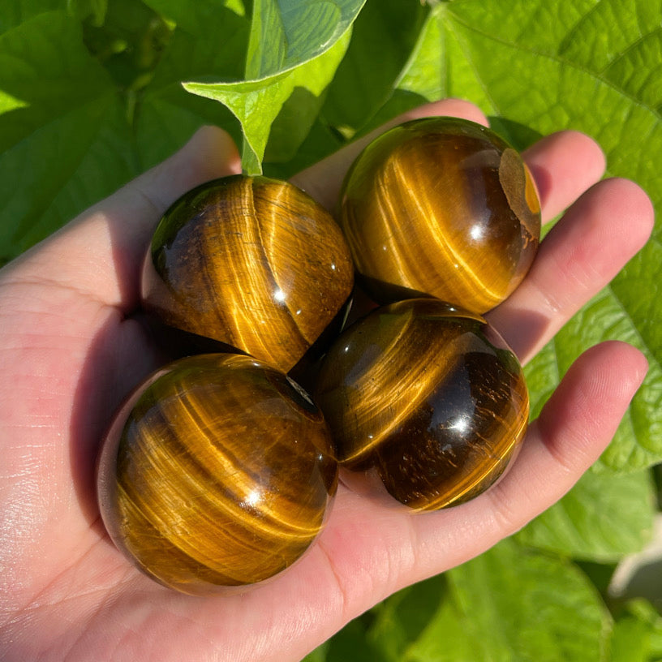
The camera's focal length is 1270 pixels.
1. Say the depth of the green leaf at [272, 99]. Report lengths in centimeters.
25.9
2. Is it pixel [90, 392] or the polished gemstone sphere at [216, 474] that's farther from the camera?
pixel [90, 392]
3. How far into the scene is pixel [357, 345], counting from the camera? Report lengths in centimeters.
26.1
4. What depth does the camera see pixel [50, 397] at? Report lengths in centimeters.
26.5
5. Estimate the true distance between the green leaf at [272, 99] and the polished gemstone sphere at [216, 474]. Report lengths in centimeters.
7.8
